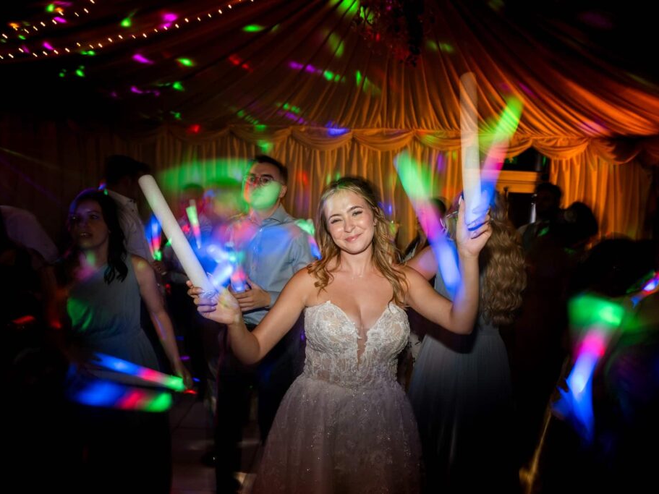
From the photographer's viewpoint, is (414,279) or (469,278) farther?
(414,279)

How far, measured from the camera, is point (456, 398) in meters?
2.53

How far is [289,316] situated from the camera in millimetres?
1797

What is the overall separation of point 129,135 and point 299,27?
135 inches

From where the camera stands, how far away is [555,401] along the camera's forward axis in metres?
2.05

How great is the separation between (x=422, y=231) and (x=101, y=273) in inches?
93.3

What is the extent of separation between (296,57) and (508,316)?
3504 mm

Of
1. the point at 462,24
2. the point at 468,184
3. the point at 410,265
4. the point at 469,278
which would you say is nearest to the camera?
the point at 468,184

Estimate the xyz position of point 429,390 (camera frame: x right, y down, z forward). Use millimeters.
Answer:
(599, 861, 2585)

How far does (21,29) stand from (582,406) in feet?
13.1

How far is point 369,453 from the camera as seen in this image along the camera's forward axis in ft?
5.44

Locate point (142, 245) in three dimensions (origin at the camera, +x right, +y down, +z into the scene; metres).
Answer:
(-1.51, -0.01, 3.60)

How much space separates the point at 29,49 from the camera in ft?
11.0

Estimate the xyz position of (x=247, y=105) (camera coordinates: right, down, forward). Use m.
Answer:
(-1.08, -1.86, 5.76)

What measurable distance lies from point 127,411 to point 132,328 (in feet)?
1.40

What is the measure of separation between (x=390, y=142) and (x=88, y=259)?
16.7 feet

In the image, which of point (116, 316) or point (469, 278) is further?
point (116, 316)

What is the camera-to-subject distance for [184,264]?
1084 mm

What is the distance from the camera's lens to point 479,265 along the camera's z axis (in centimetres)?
247

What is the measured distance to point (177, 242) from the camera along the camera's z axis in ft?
3.50

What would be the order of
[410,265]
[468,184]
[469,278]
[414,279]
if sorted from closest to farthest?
[468,184] < [469,278] < [414,279] < [410,265]

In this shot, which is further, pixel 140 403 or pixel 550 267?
pixel 550 267

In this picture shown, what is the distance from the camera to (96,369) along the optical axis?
7.23 feet
